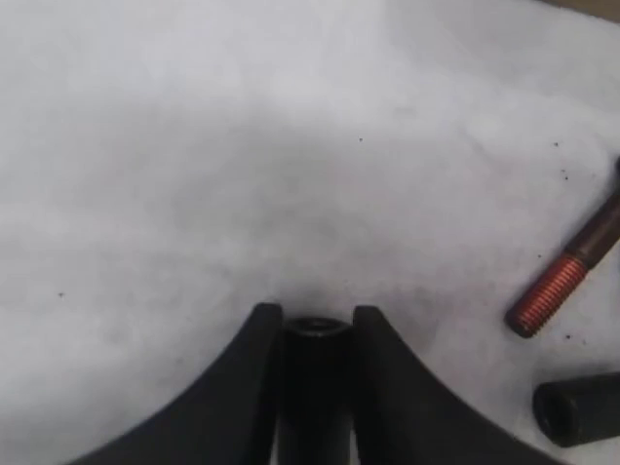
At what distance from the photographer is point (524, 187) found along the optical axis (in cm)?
14.8

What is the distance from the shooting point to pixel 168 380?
0.397 ft

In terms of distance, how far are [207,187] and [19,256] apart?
45 millimetres

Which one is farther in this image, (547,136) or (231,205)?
(547,136)

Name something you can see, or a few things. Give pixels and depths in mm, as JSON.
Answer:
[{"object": "loose copper-coloured bolt", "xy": [574, 272], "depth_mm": 143}, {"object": "black cylindrical sleeve", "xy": [313, 389], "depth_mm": 103}]

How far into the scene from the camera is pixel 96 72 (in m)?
0.114

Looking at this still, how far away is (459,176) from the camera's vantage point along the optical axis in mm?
142

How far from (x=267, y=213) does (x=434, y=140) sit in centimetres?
5.4

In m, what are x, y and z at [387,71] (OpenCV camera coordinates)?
(0.022, -0.046, 0.135)

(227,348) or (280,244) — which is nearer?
(227,348)

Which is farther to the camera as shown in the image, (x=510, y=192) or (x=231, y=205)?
(x=510, y=192)

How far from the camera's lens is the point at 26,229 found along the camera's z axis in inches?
4.39

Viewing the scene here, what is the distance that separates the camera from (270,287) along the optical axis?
12.7cm

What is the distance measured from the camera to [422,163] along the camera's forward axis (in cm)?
13.8

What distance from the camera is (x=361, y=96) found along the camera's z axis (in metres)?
0.133

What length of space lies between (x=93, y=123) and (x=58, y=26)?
23mm

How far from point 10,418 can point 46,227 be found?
44 millimetres

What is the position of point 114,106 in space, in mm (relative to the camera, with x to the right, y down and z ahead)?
(-47, -30, 116)
